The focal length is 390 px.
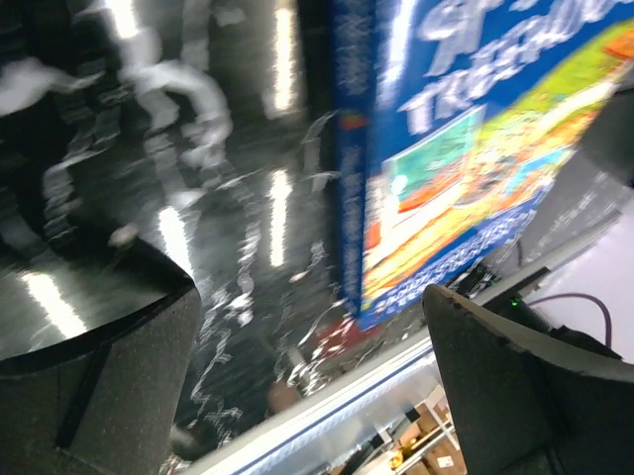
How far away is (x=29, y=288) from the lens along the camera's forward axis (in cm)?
10.9

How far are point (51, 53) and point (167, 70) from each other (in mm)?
23

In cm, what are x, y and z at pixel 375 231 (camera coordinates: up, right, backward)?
(0.4, 2.2, -15.1)

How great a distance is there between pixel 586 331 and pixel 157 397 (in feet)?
2.974

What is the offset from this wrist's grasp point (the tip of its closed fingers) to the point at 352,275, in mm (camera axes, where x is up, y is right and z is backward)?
(3, 18, -35)

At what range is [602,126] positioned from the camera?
0.220 metres

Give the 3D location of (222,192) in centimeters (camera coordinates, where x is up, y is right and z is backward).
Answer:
(1.6, -3.1, -12.5)

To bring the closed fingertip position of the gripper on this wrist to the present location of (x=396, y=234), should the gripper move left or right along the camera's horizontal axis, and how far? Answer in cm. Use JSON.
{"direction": "right", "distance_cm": 3.4}

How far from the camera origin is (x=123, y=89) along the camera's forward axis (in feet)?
0.285

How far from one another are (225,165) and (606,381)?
104 mm

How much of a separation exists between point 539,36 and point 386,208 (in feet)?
0.234

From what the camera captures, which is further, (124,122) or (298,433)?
(298,433)

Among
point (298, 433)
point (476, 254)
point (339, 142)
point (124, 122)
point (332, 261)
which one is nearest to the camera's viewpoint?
point (124, 122)

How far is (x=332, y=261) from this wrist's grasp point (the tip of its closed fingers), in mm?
50

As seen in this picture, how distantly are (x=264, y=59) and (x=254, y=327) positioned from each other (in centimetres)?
13.5

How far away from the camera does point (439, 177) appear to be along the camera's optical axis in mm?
146

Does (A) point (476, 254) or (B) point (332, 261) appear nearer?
(B) point (332, 261)

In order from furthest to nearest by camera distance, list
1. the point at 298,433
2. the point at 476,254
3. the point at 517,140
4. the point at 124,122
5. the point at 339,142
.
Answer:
1. the point at 298,433
2. the point at 476,254
3. the point at 517,140
4. the point at 339,142
5. the point at 124,122

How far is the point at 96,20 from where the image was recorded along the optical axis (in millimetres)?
76

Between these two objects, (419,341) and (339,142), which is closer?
(339,142)

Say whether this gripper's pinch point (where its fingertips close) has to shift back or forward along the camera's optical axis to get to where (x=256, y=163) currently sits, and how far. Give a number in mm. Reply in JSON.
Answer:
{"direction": "back", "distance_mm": 25}

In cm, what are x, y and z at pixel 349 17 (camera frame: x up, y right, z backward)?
(5.5, 0.8, -9.4)

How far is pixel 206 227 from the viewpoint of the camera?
131mm

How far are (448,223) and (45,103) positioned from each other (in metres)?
0.157

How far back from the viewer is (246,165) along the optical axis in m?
0.123

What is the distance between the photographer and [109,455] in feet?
0.272

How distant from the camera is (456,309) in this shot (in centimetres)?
11.6
